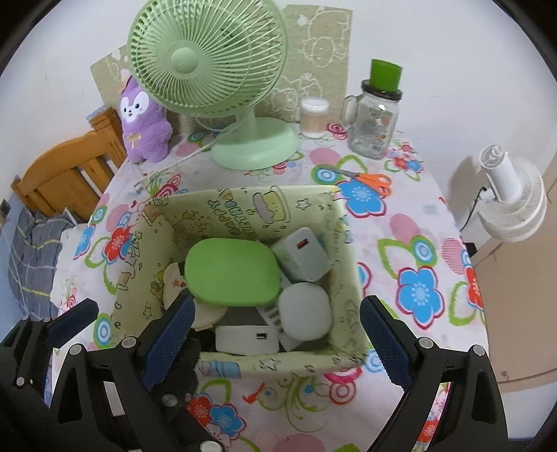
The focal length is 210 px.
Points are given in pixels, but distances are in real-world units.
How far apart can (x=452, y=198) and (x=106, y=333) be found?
41.38 inches

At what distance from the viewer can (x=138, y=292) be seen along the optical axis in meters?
0.163

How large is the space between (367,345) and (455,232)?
293 millimetres

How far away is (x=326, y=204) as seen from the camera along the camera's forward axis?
0.200 m

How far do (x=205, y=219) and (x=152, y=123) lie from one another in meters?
0.306

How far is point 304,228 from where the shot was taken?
0.193m

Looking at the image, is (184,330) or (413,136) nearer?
(184,330)

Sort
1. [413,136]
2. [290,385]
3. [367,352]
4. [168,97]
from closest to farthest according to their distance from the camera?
[367,352]
[290,385]
[168,97]
[413,136]

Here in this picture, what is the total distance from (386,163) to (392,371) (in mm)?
382

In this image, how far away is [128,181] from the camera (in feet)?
1.232

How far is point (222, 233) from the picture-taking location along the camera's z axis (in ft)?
0.776

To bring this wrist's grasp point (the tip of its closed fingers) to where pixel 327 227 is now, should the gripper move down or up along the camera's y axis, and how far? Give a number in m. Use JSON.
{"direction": "up", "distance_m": 0.047}

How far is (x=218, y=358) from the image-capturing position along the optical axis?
0.128 metres

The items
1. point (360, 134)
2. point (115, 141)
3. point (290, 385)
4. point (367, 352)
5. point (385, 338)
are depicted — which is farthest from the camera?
point (115, 141)

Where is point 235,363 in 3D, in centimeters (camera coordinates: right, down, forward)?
(-2.6, 7.9, 11.7)

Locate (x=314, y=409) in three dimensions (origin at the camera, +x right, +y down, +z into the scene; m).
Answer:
(0.038, 0.176, 0.166)

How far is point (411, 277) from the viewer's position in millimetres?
235

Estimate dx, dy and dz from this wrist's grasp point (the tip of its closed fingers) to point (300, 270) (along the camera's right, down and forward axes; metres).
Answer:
(0.020, -0.008, 0.060)

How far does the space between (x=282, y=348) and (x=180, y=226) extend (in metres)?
0.170

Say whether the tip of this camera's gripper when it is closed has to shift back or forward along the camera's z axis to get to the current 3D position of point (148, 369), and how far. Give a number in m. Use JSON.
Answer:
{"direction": "back", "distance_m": 0.071}

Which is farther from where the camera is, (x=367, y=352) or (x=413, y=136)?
(x=413, y=136)

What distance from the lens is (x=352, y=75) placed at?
0.338m

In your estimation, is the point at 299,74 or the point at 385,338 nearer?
the point at 385,338

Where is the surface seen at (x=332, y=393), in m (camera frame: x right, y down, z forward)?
(0.057, 0.161, 0.174)

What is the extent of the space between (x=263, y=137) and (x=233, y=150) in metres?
0.062

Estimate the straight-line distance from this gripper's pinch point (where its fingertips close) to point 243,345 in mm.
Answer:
70

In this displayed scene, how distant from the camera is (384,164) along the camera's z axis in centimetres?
35.0
